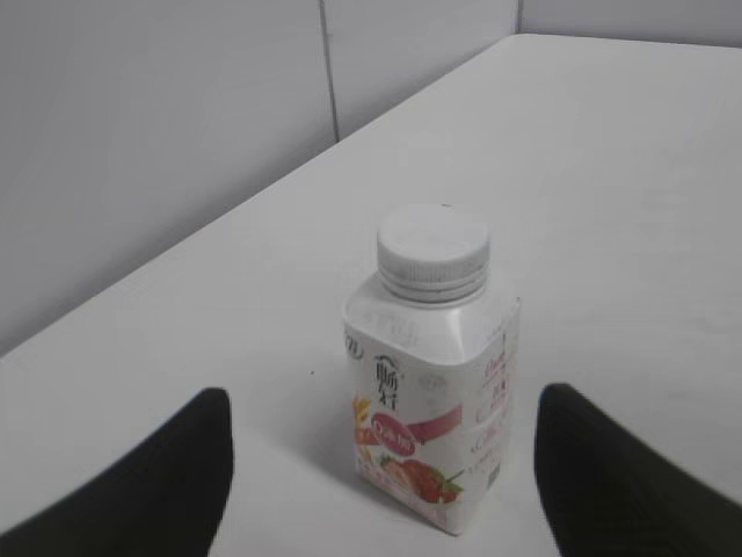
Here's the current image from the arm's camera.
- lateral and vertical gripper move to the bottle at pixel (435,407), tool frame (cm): right by 2; down by 4
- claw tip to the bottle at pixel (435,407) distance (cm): 8
